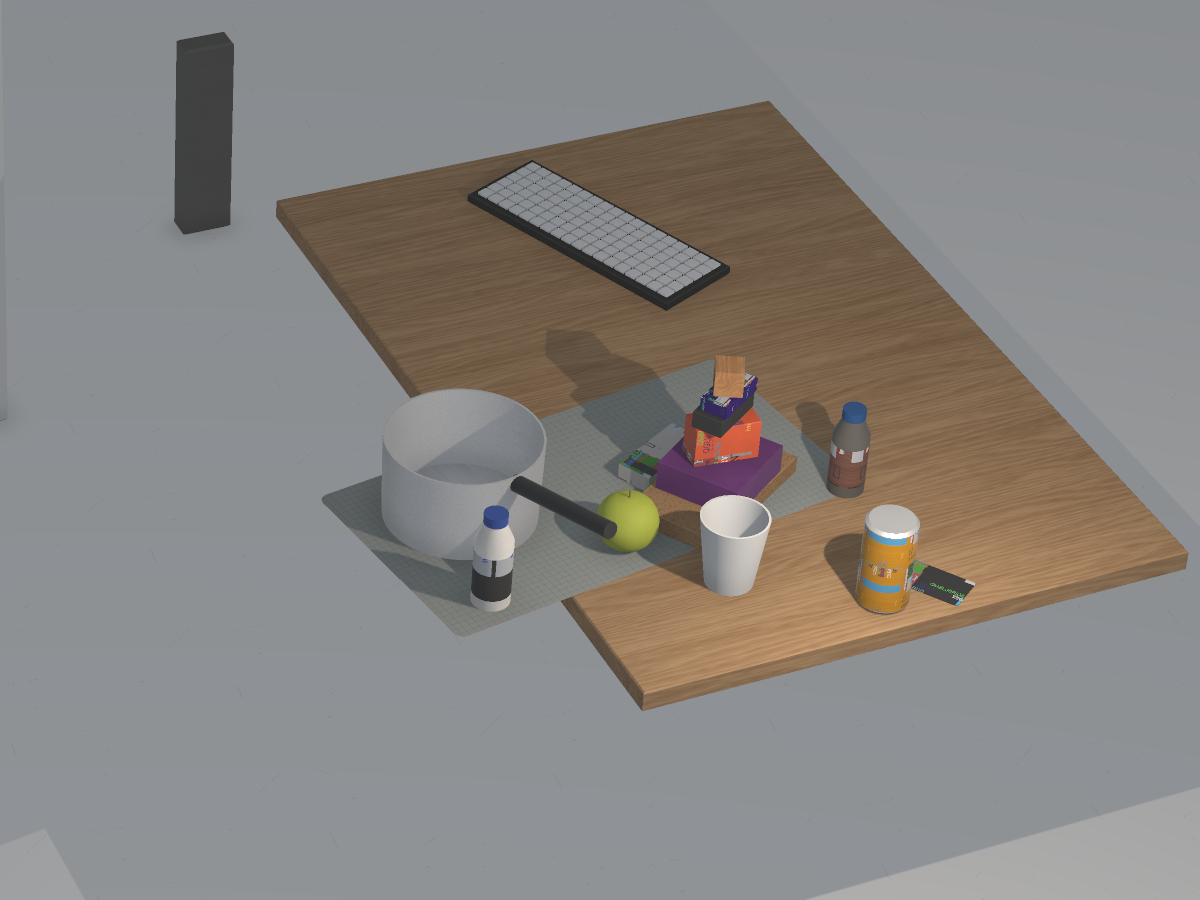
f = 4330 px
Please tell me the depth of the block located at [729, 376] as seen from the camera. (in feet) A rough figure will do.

17

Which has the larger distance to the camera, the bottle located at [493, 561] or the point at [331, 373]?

point at [331, 373]

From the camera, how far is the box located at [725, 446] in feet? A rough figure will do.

17

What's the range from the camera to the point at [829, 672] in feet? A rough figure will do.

21

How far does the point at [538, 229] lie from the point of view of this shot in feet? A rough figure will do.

19

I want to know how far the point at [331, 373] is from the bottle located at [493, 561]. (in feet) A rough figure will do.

6

